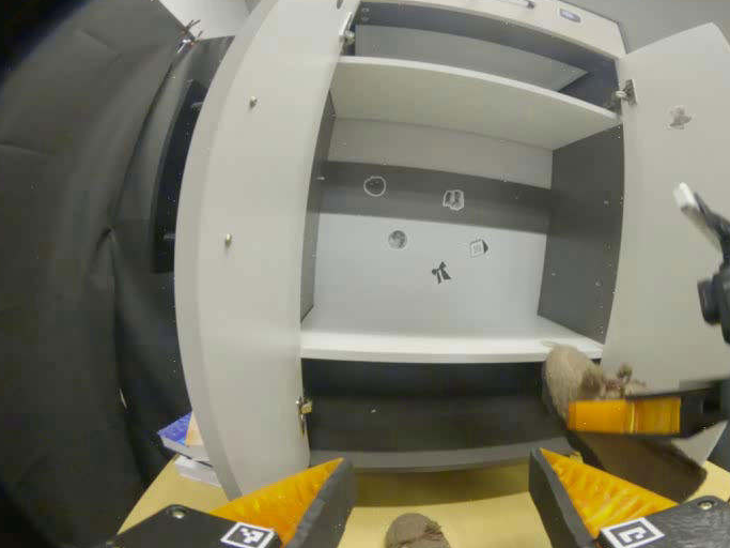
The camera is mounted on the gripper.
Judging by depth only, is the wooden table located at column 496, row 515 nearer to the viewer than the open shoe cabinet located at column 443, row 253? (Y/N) Y.
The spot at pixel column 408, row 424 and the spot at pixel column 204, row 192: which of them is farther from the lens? The spot at pixel column 408, row 424.
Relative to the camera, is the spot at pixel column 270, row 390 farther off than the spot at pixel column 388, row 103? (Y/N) N.
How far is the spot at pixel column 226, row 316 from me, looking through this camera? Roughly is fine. 8 inches.
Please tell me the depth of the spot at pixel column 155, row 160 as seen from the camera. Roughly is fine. 10 inches.
